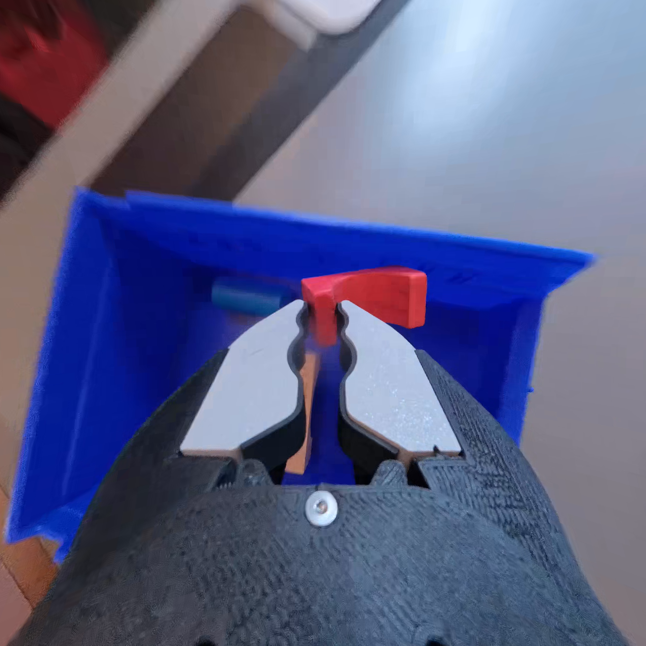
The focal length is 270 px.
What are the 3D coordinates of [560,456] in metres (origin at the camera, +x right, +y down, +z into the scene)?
(0.184, 0.104, 0.210)

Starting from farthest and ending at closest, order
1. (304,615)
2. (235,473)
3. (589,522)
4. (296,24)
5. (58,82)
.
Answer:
(58,82)
(296,24)
(589,522)
(235,473)
(304,615)

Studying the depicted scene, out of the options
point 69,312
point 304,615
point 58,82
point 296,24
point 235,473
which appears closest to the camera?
point 304,615

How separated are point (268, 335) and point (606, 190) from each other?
0.290m

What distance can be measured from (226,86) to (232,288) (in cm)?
20.5

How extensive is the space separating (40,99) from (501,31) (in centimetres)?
150.5

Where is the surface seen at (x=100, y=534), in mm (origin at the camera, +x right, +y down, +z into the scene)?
(-40, 38, 49)

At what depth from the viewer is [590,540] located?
0.669ft

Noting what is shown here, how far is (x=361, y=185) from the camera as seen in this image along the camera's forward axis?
0.794 feet

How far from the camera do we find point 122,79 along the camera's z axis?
0.913 ft

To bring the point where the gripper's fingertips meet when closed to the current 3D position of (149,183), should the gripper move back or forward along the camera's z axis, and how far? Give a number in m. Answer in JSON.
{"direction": "forward", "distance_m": 0.127}

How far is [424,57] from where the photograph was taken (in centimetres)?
23.7

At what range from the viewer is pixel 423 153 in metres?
0.235

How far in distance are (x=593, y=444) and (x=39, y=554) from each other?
507 mm

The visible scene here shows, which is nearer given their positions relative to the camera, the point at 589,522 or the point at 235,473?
the point at 235,473

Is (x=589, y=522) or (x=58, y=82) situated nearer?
(x=589, y=522)

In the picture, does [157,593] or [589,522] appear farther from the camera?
[589,522]

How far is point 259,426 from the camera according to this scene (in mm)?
69

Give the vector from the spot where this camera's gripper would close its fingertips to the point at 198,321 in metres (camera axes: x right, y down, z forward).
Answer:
(-0.119, 0.007, 0.114)

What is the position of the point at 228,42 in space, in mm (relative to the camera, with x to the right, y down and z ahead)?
(-91, -272, 263)

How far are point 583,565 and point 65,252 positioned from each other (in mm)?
417

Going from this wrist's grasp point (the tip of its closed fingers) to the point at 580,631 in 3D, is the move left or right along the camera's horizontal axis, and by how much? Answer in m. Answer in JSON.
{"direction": "right", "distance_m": 0.036}

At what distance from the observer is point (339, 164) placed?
24.5 cm

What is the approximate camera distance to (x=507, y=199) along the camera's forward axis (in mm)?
224

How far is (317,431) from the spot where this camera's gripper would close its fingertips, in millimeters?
140

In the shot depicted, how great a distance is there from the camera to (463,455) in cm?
6.3

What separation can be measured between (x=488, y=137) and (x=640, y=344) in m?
0.201
